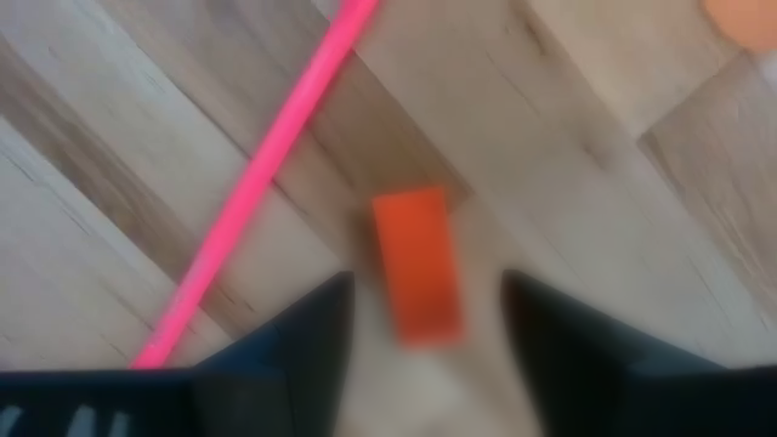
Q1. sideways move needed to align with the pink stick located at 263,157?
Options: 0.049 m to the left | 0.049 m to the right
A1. 0.049 m to the left

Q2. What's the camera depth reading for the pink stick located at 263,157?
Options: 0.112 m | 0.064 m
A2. 0.112 m

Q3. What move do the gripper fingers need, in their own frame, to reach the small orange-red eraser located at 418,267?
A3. 0.004 m to the left, then 0.002 m up, then 0.007 m forward.

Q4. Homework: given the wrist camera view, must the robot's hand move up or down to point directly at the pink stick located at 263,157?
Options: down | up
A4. up

